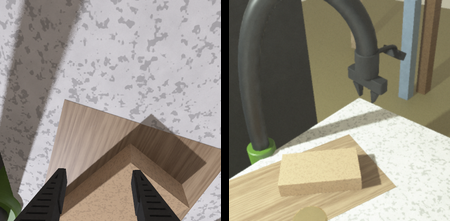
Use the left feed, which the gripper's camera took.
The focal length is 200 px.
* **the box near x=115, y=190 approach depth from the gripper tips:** 10.2 centimetres
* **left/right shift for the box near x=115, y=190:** 2.4 centimetres right
